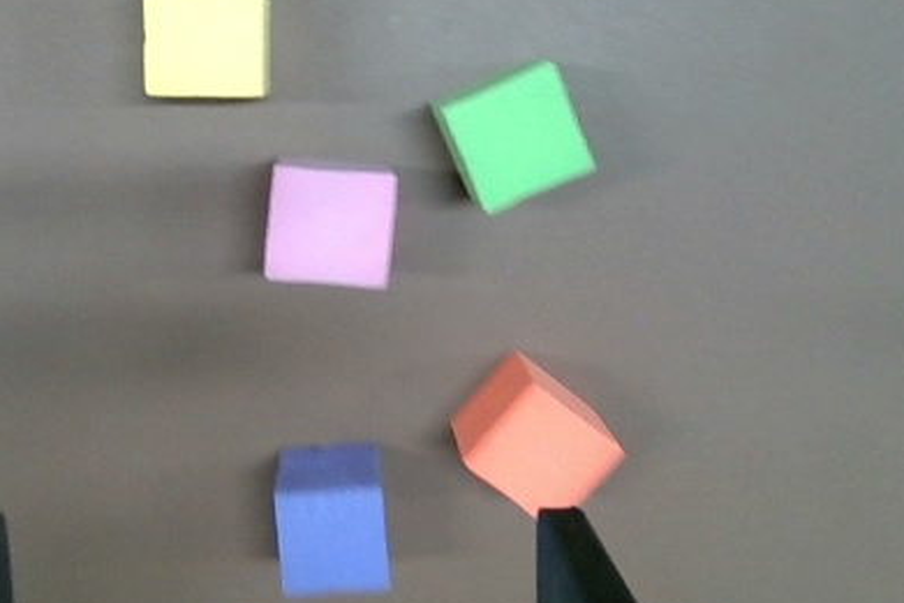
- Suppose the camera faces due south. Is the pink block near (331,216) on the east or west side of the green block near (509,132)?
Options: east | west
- east
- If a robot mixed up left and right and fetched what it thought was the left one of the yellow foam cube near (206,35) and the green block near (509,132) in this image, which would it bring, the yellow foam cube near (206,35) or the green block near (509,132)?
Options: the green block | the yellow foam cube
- the green block
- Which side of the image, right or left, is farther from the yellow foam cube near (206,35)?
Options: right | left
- right
